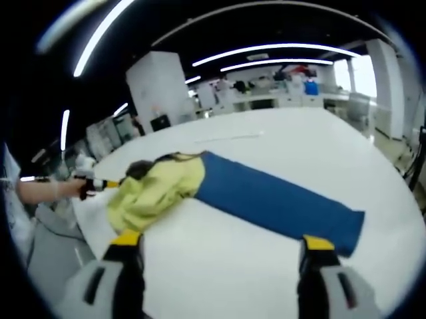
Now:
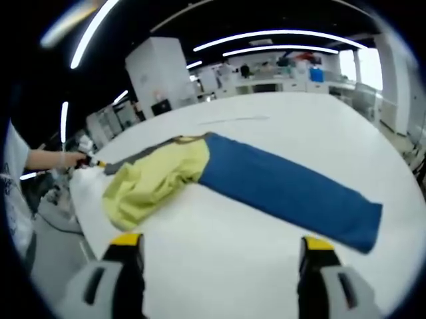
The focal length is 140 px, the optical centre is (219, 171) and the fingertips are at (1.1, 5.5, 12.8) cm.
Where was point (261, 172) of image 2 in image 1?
[251, 188]
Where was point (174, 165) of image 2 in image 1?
[174, 181]
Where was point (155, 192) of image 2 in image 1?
[156, 205]
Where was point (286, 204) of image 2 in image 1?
[274, 216]
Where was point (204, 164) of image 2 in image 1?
[200, 181]
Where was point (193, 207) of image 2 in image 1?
[191, 220]
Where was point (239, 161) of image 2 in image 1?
[231, 178]
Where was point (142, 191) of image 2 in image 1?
[144, 203]
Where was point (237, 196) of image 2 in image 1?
[231, 210]
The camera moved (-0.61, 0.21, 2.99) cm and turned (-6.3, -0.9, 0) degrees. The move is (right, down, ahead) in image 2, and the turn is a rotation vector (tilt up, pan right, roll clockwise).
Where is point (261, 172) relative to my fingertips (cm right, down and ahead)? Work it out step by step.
Match in image 1: (251, 188)
Lens distortion: small
With the camera's turn undone = (251, 188) rotated by (6.3, 0.9, 0) degrees = (253, 173)
Disparity in x = 253 − 261 = -8 px, too small to triangulate
Estimated depth ≈ 23.1 cm
Right of the camera ≈ 7.2 cm
Down from the camera ≈ 0.1 cm
Offset = (right, down, depth) − fingertips = (7.2, 0.1, 23.1) − (1.1, 5.5, 12.8) = (6.1, -5.4, 10.3) cm
Between the fingers? no
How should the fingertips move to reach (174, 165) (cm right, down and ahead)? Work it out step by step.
Match in image 1: (174, 181)
Lens distortion: small
With the camera's turn undone = (174, 181) rotated by (6.3, 0.9, 0) degrees = (176, 166)
Disparity in x = 176 − 174 = 2 px, too small to triangulate
Estimated depth ≈ 25.5 cm
Right of the camera ≈ -8.5 cm
Down from the camera ≈ -1.1 cm
Offset = (right, down, depth) − fingertips = (-8.5, -1.1, 25.5) − (1.1, 5.5, 12.8) = (-9.6, -6.6, 12.7) cm
Between the fingers? no
